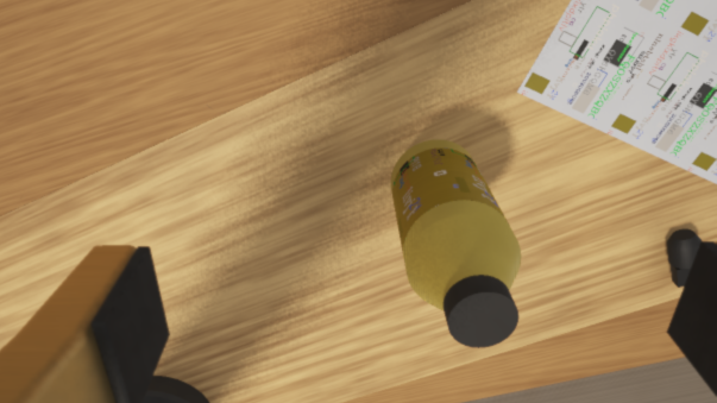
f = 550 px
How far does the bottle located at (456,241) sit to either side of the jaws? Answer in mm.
37 right
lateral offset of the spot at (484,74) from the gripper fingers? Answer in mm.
68 right
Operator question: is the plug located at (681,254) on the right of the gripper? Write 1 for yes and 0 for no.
1
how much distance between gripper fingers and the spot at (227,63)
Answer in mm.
257
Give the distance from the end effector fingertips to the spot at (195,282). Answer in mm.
317
